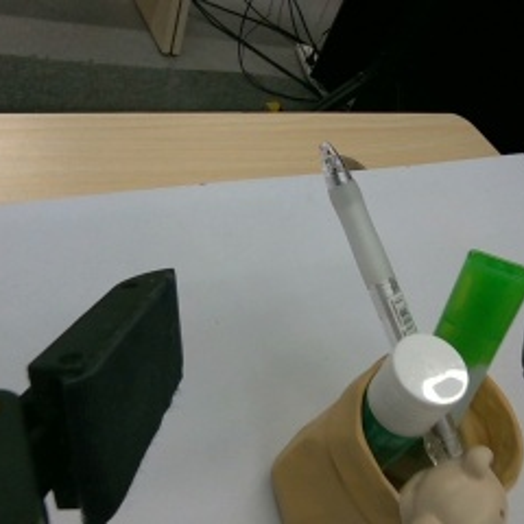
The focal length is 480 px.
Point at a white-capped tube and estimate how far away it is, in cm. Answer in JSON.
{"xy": [420, 383], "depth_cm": 14.7}
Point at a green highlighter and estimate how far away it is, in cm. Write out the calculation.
Location: (481, 304)
Edge pixels: (440, 320), (496, 348)
Span in pixels = √((496 - 440)² + (348 - 320)²) = 63 px
Real span ≈ 2.3 cm
Distance = focal length × real span / span in pixels = 480 × 2.3 / 63 = 17.5 cm
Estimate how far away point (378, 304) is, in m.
0.174
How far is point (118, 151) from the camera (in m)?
0.333
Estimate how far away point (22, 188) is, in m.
0.284
